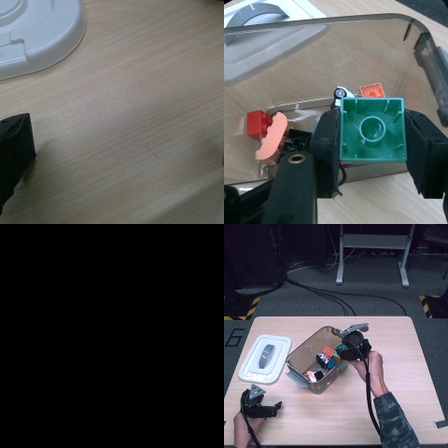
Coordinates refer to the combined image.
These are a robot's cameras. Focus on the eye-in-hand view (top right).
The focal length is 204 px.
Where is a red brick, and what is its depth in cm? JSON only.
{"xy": [259, 123], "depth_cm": 25.6}
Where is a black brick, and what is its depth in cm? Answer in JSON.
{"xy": [294, 139], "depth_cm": 25.5}
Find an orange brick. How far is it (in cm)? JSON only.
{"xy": [371, 89], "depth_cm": 29.4}
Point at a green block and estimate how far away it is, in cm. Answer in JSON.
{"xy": [371, 129], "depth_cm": 11.2}
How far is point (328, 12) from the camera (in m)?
0.413
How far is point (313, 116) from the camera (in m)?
0.299
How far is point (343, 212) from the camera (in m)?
0.243
